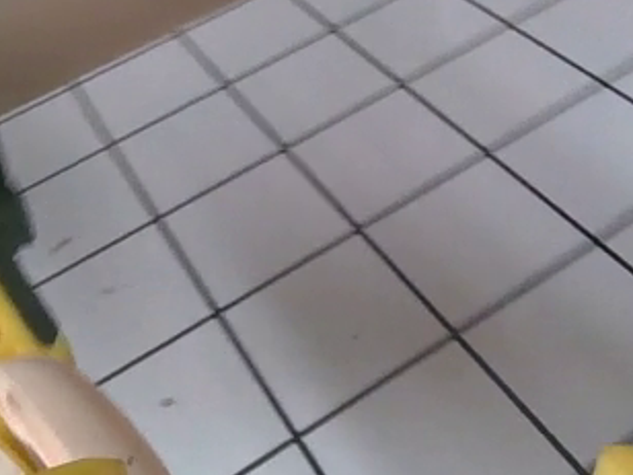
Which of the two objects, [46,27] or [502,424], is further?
[46,27]

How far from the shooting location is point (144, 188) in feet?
1.891

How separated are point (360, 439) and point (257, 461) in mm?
53

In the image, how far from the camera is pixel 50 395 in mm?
148

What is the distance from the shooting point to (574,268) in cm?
45.0

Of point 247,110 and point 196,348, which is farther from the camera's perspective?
point 247,110

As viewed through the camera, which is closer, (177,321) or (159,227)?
(177,321)

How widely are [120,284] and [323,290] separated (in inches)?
5.28

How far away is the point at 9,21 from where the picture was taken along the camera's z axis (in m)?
0.700

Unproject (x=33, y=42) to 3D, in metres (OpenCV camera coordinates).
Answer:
(-0.251, -0.174, 0.719)

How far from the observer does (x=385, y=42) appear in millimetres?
630

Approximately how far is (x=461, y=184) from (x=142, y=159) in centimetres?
23.7

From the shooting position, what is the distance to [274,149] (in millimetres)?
573

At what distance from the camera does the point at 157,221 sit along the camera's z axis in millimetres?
552

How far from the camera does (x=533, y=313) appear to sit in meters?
0.437

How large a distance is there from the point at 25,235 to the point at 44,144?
0.441 metres

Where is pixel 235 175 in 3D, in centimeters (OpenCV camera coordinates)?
(-5.6, -4.3, 56.4)

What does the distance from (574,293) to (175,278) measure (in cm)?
23.9

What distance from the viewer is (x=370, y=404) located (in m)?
0.423

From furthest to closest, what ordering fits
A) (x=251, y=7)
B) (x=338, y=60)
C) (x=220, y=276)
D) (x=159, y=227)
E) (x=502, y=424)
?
(x=251, y=7) → (x=338, y=60) → (x=159, y=227) → (x=220, y=276) → (x=502, y=424)

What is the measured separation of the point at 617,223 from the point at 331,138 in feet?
0.663

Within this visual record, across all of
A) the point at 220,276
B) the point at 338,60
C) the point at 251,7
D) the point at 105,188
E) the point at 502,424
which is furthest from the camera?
the point at 251,7

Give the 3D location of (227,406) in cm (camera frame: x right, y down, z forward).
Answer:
(-4.8, 9.0, 44.2)
